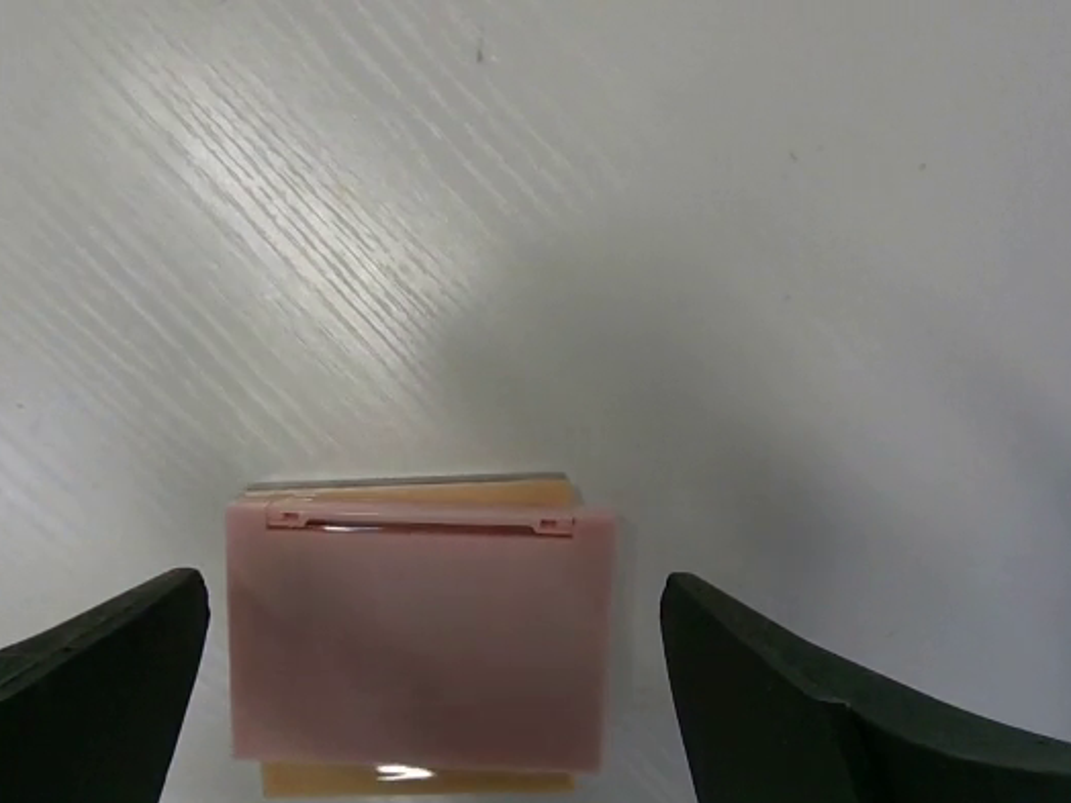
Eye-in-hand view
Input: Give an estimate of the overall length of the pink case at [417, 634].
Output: 7.1 centimetres
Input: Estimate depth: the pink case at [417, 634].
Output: 15.0 centimetres
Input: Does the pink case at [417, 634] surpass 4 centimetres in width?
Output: yes
